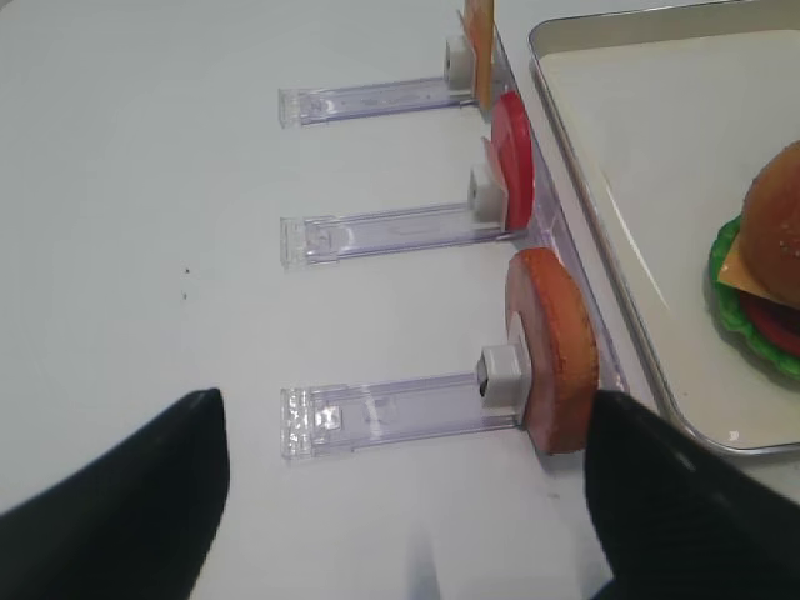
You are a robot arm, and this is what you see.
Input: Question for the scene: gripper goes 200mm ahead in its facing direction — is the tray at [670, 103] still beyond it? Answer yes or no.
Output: Yes
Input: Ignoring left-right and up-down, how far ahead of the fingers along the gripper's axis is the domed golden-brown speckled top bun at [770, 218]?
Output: ~18.1cm
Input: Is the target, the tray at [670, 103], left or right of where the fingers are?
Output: Right
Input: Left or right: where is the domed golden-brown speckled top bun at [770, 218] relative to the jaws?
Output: Right
